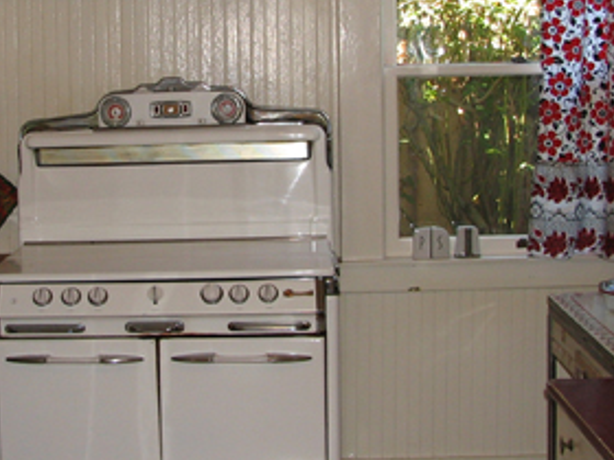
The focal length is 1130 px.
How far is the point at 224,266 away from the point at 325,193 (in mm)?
588

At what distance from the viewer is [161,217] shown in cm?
355

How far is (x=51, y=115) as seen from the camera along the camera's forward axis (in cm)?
368

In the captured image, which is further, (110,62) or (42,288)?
(110,62)

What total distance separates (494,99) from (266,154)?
2.76 ft

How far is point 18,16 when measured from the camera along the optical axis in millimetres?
3621

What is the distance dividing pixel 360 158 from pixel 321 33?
43cm

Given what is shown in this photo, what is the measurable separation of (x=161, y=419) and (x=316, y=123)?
106 cm

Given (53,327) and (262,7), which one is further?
(262,7)

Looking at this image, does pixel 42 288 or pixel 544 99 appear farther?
pixel 544 99

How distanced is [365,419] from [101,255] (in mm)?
1097

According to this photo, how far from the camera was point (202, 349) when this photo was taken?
3.06m

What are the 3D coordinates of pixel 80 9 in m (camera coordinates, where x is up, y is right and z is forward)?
(0.72, -0.74, 3.64)

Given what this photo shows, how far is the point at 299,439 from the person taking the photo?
3.10m

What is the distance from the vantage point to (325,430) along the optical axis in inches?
122

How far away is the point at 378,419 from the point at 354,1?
138 centimetres

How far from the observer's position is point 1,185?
3.68 meters

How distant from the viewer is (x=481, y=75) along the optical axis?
3834 mm

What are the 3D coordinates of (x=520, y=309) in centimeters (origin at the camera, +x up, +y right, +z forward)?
(-26, 69, 383)

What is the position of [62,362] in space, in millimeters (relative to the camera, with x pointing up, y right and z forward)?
(-360, -661, 3045)

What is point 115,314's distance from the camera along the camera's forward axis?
3035 mm
